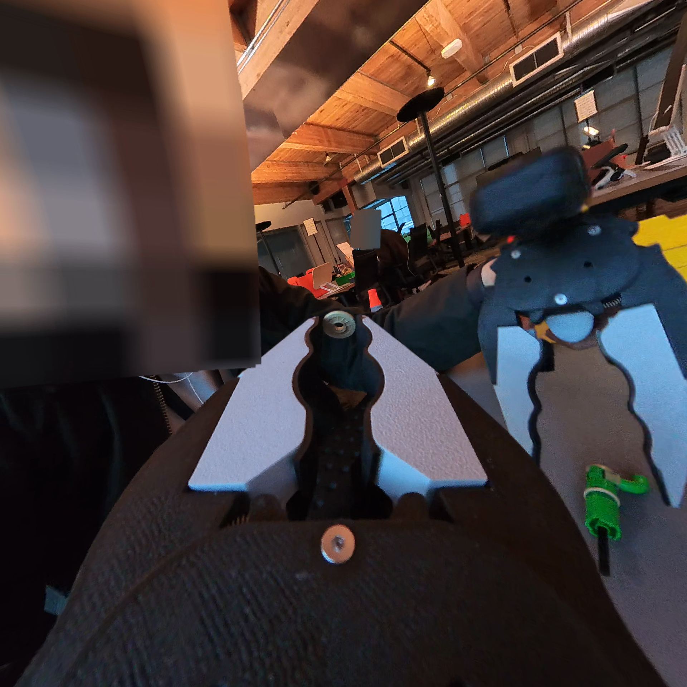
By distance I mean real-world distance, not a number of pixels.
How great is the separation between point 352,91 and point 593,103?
381.5 cm

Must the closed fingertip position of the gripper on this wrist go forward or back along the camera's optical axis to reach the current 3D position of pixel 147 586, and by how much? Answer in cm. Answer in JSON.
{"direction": "back", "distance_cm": 10.8}

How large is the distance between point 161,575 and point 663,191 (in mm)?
1903

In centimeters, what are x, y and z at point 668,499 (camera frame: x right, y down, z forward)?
(16.5, 7.9, 14.6)

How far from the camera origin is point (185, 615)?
0.139 feet

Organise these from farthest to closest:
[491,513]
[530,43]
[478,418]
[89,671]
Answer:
1. [530,43]
2. [478,418]
3. [491,513]
4. [89,671]

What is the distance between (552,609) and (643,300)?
18.2 centimetres

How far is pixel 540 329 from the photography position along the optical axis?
40.9 cm

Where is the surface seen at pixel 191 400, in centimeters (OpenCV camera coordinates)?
(-18.8, 7.0, 35.7)

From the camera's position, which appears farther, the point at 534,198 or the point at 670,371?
the point at 670,371

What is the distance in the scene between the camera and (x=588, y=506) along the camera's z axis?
0.185m

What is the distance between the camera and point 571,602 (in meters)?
0.047

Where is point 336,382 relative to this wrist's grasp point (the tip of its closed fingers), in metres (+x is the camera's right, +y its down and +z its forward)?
(-0.010, 0.077, 0.319)

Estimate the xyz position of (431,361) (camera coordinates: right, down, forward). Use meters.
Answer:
(0.127, 0.026, 0.415)

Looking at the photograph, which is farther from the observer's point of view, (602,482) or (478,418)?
(602,482)

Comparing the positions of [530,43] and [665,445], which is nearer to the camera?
[665,445]

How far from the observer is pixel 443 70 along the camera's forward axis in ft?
15.744

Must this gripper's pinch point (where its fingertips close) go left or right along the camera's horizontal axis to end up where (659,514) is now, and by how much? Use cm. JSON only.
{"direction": "right", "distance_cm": 19.8}

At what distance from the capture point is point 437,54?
4.399 meters

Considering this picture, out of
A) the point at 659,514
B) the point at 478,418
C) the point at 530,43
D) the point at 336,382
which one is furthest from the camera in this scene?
the point at 530,43

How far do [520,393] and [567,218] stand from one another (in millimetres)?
113

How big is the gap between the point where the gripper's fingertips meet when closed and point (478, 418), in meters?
0.090

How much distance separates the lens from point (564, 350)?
1.269ft

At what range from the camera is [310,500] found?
10.84 inches

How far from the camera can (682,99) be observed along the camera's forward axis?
2939mm

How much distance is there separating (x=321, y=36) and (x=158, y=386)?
12.490ft

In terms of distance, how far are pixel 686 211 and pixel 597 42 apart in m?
3.682
